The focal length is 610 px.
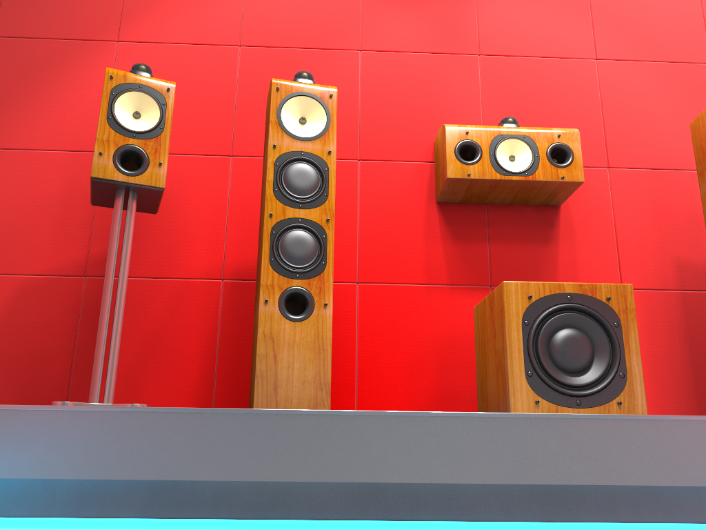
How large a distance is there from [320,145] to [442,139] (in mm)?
621

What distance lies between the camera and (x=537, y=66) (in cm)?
257

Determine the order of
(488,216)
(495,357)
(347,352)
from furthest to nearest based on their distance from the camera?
(488,216) → (347,352) → (495,357)

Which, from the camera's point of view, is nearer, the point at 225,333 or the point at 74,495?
the point at 74,495

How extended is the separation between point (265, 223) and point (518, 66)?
1446 mm

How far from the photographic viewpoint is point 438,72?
2.54 metres

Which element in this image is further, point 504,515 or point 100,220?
point 100,220

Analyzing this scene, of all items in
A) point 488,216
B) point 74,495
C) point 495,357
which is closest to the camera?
point 74,495

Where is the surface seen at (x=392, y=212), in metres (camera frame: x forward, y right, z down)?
(2.36, 0.15, -0.20)

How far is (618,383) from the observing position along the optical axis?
160 cm

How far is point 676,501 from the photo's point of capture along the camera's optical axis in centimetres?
154

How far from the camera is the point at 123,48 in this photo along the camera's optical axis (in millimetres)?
2505

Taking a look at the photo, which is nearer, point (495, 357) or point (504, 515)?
point (504, 515)

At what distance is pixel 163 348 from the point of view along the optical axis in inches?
85.7

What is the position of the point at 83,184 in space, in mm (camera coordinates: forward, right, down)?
(2336, -1031, -307)

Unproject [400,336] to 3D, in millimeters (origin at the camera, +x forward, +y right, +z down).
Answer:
(2226, 172, 260)

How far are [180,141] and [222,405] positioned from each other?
3.39 feet

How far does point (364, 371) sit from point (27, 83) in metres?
1.76

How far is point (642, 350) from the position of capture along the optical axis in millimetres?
2251

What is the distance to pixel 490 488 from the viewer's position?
1534mm

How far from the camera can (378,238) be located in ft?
7.63

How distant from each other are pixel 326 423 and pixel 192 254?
1128mm

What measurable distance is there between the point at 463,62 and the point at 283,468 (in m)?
1.88
